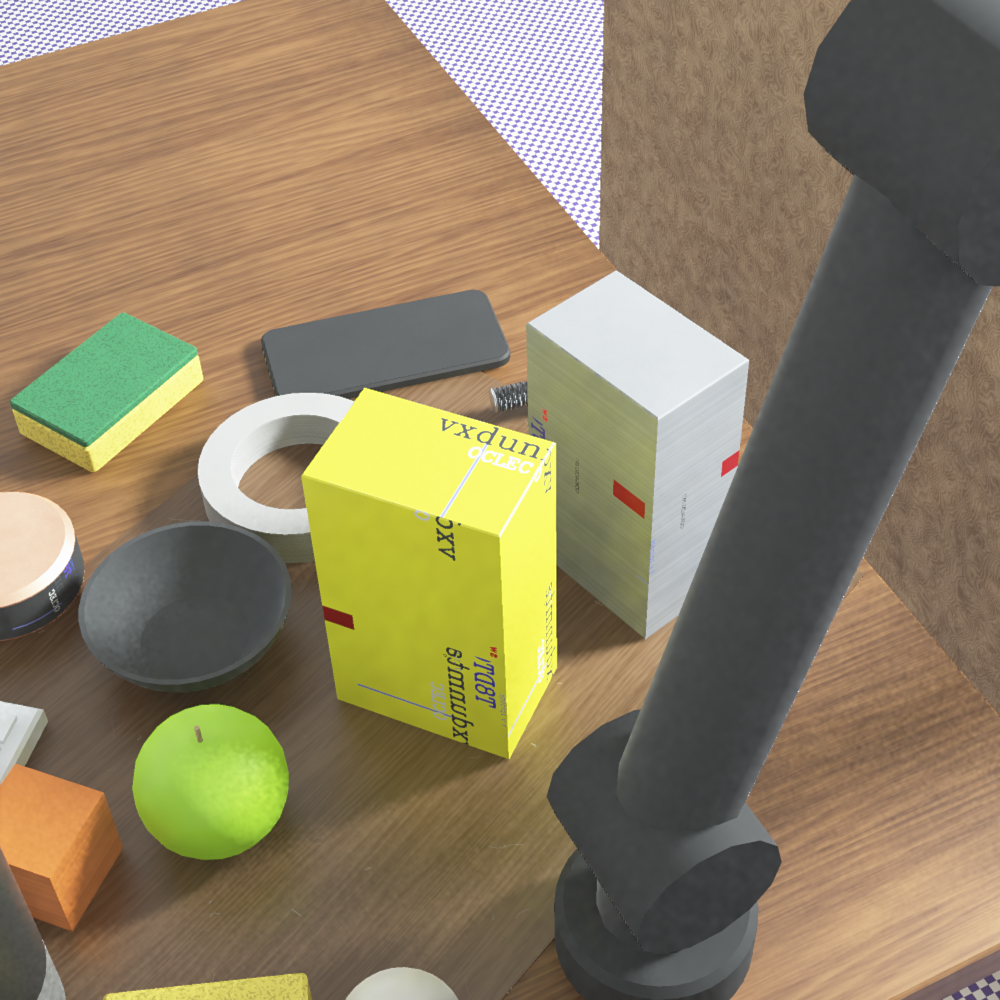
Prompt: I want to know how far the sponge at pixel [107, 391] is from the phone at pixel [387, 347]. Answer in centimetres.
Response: 17.3

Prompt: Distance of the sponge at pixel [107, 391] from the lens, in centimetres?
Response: 100.3

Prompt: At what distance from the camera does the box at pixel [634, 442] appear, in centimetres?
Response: 80.4

